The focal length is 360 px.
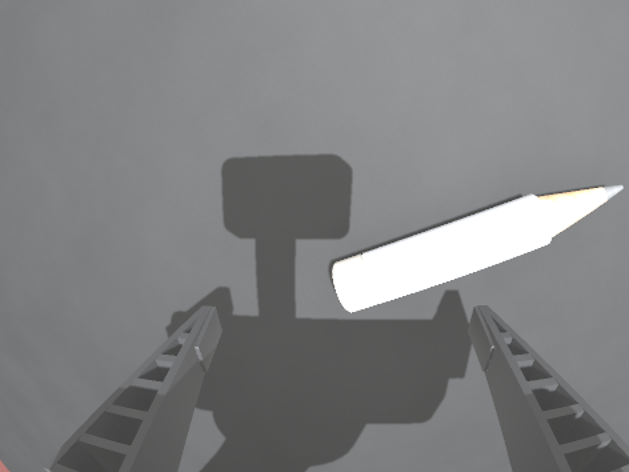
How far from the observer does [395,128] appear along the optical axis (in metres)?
0.111

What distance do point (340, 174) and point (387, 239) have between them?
0.028m

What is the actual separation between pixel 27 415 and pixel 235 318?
11.16 inches

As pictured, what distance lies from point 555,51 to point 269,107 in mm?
101

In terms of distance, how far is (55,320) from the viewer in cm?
16.9

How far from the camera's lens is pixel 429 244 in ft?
0.354

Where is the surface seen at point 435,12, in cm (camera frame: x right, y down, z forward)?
(3.7, -7.2, 9.5)

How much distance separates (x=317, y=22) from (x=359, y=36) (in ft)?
0.047

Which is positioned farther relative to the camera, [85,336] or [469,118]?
[85,336]

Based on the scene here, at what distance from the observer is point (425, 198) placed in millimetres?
118

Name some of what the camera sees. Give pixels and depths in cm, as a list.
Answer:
- marker (461, 247): 10.4 cm

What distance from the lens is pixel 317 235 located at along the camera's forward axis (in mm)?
128

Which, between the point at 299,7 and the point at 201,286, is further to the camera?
the point at 201,286

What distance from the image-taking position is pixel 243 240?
13.3cm

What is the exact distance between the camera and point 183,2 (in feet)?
0.341

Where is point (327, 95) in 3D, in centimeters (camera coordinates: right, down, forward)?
(0.4, -4.6, 11.0)

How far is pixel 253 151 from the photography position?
0.394 feet

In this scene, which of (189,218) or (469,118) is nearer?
(469,118)
